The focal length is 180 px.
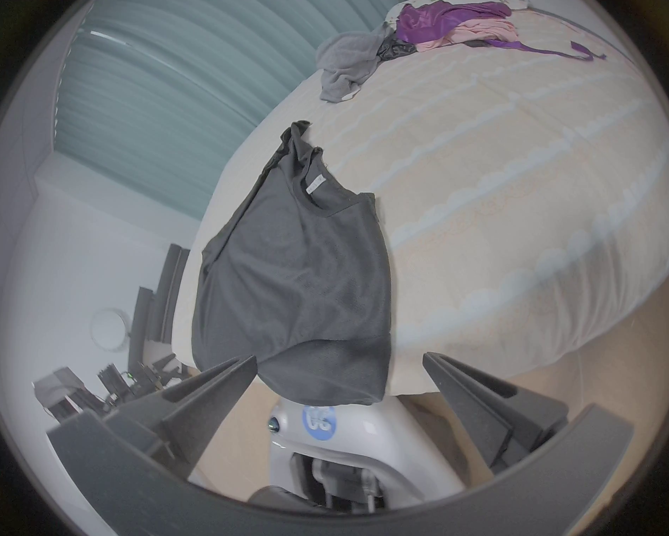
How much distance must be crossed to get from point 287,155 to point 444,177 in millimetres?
324

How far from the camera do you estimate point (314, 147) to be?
0.996ft

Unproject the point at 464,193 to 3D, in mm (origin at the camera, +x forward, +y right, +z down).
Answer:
(122, 105, -60)

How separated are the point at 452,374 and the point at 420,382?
0.233ft

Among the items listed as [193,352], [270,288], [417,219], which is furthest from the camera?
[193,352]

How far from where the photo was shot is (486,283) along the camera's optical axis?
0.098 meters

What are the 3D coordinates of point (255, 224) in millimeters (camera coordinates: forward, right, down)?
(341, -156, -85)

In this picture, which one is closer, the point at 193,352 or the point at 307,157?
the point at 307,157

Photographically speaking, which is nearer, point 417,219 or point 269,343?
point 417,219

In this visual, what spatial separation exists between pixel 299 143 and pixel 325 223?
0.706ft

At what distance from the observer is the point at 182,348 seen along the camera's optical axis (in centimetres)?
52.4

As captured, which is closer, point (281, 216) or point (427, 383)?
point (427, 383)

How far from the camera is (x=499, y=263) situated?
9.5cm

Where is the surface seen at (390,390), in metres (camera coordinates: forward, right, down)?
(0.132, 0.047, 0.102)

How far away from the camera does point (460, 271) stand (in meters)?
0.112

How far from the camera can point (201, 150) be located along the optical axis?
4.404 ft

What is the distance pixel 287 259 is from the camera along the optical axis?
0.758ft

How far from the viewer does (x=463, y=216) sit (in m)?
0.119

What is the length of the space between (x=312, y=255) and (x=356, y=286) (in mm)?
70

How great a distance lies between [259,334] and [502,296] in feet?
0.827

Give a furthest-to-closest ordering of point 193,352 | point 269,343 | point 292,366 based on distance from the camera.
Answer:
point 193,352 > point 269,343 > point 292,366

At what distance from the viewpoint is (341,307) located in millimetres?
153

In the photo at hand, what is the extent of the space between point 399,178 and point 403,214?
0.151 ft
